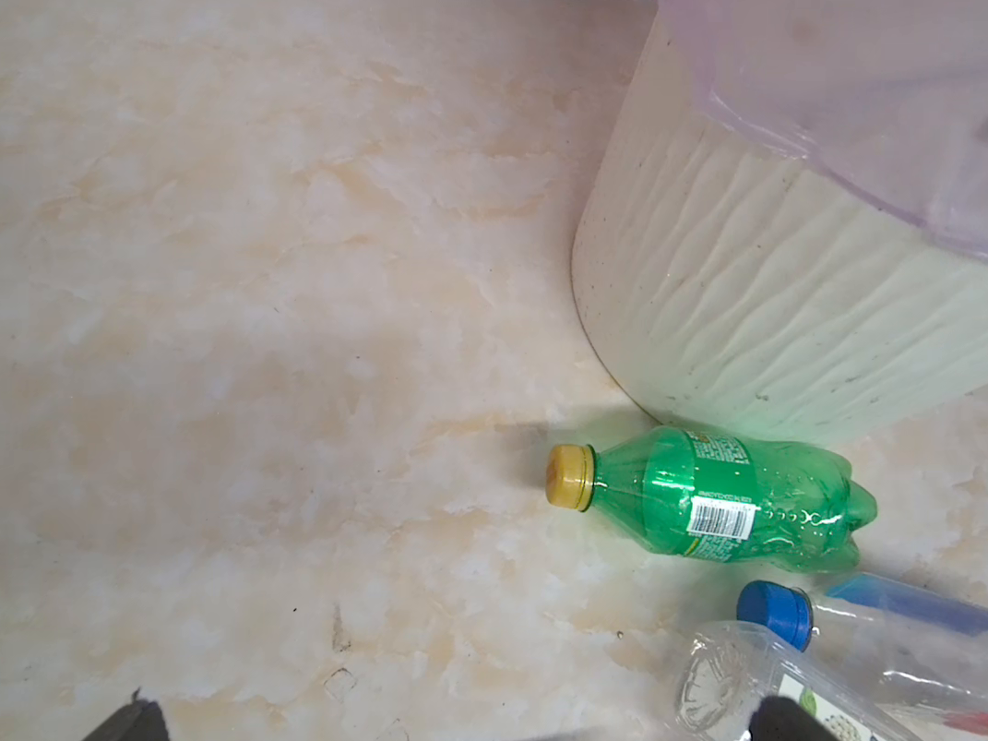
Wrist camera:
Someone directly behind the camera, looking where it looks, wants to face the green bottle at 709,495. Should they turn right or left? Right
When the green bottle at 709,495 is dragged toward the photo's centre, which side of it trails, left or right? Right
